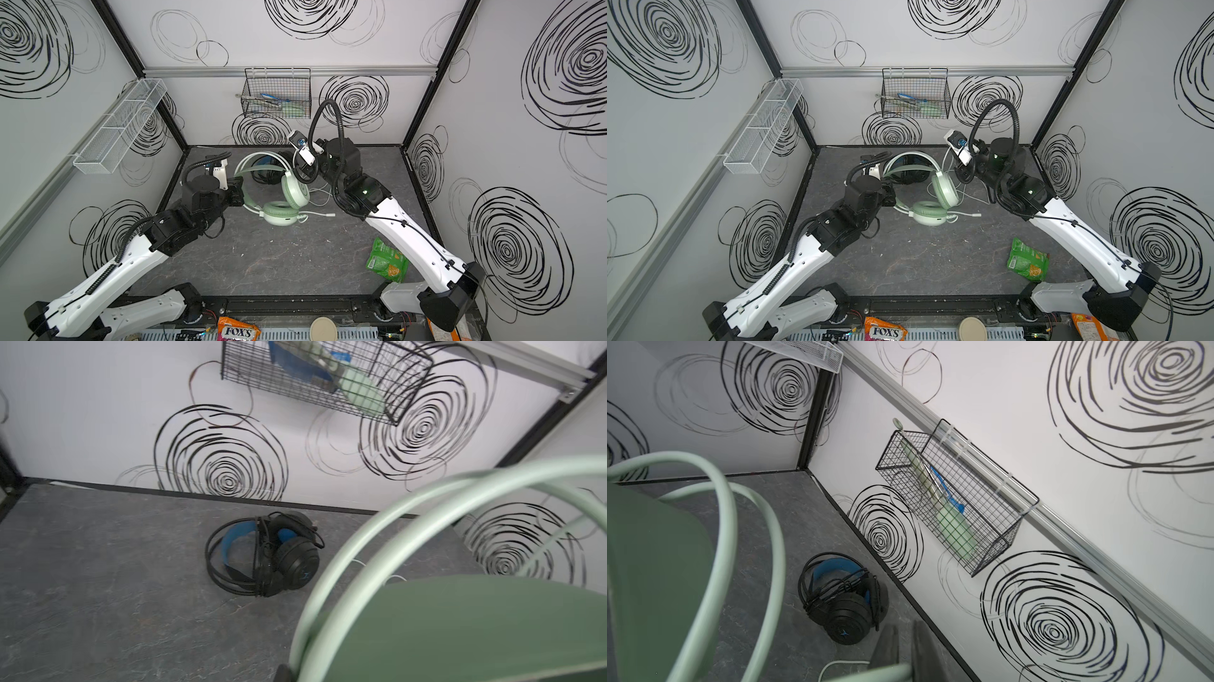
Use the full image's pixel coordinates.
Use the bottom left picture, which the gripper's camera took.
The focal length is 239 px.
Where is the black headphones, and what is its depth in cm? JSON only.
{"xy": [272, 558], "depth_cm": 44.1}
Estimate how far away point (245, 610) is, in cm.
44.1
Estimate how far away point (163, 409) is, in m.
0.481
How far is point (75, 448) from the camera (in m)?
0.501
